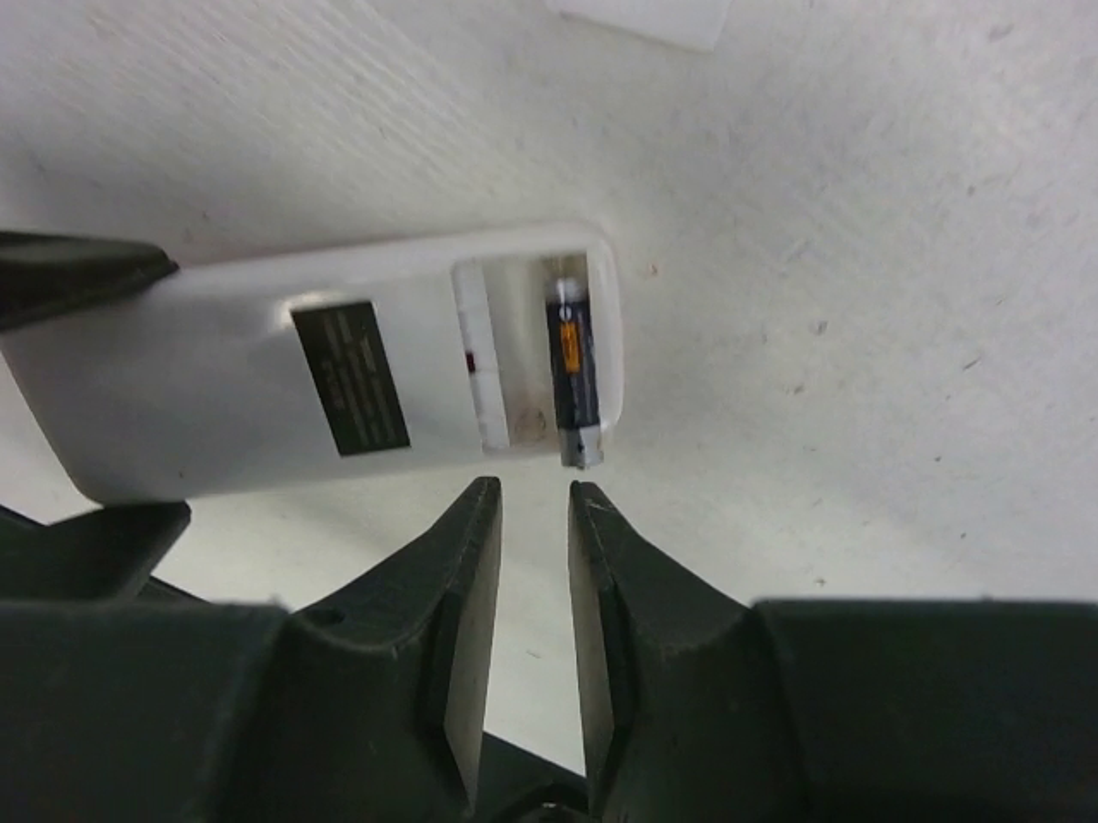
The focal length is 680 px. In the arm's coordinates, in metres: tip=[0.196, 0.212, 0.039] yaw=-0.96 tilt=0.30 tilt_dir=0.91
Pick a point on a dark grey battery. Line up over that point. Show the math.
Dark grey battery: at (567, 300)
Going straight down, the gripper lands at: (538, 456)
Gap right in the image ≈ 0.006 m
Gap up in the image ≈ 0.038 m
Image right, in the arm's axes = (cos(yaw), sin(yaw)) = (cos(-0.96), sin(-0.96)) = (0.574, -0.819)
Image up, in the arm's axes = (-sin(yaw), cos(yaw)) = (0.819, 0.574)
Move = gap right × image right + gap up × image up = 0.006 × (0.574, -0.819) + 0.038 × (0.819, 0.574) = (0.035, 0.017) m
Goal = tip + move = (0.196, 0.212) + (0.035, 0.017) = (0.231, 0.229) m
Distance to move = √(0.035² + 0.017²) = 0.039 m
Already lined up (within 0.02 m)? 0.039 ≥ 0.02, so no
